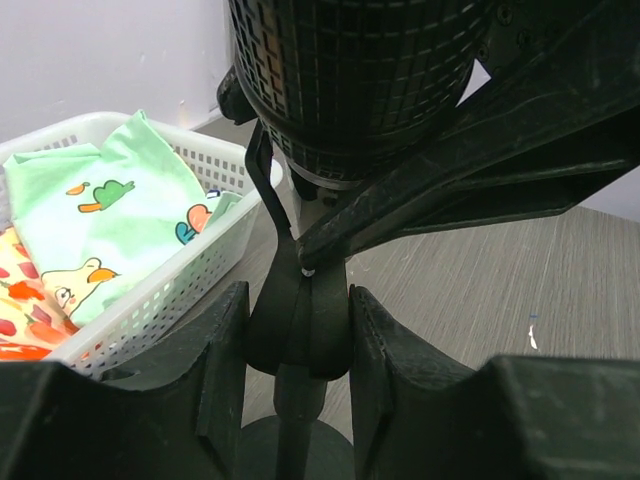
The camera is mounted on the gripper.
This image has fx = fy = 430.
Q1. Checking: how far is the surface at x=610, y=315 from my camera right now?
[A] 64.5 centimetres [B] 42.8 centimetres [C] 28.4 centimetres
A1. B

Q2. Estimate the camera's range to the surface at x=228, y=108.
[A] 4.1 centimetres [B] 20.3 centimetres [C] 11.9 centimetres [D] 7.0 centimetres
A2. C

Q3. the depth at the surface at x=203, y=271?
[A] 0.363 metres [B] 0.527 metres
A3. A

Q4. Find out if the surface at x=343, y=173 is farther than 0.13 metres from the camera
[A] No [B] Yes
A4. A

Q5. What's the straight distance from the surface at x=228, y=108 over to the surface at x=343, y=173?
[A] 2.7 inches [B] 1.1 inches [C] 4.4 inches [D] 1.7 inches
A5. D

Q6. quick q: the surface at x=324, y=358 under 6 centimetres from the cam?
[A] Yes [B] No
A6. B

